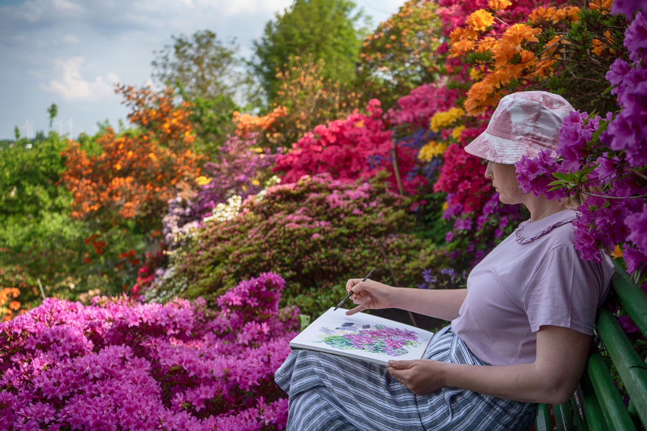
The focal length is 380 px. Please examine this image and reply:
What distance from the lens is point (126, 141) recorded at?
22.4 ft

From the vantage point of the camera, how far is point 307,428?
1.05 metres

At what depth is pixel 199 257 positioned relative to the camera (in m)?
3.34

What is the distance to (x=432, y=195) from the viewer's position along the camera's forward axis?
3799 mm

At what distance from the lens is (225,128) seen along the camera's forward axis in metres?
8.97

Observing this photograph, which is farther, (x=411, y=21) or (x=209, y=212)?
(x=411, y=21)

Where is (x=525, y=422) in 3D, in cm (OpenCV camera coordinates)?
(57, 58, 107)

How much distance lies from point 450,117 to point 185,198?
405 centimetres

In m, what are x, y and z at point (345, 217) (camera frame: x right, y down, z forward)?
(0.20, 0.02, 3.44)

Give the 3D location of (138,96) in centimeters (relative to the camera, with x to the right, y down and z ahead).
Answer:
(-337, -217, 695)

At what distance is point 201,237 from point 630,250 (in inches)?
140

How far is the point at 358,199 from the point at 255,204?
106cm

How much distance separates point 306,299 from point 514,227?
147 centimetres

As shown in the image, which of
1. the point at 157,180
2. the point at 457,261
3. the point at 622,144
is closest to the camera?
the point at 622,144

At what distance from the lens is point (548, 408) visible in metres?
1.18

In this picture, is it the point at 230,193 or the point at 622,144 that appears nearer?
the point at 622,144

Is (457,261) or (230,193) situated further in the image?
(230,193)

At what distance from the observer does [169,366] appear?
1.55 metres

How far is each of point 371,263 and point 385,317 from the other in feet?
1.35

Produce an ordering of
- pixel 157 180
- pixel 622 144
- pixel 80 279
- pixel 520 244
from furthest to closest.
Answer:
pixel 157 180 > pixel 80 279 > pixel 520 244 > pixel 622 144

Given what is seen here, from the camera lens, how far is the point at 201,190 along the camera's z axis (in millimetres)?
5949

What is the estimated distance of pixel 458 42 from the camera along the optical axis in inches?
73.6

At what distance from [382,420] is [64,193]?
1169cm
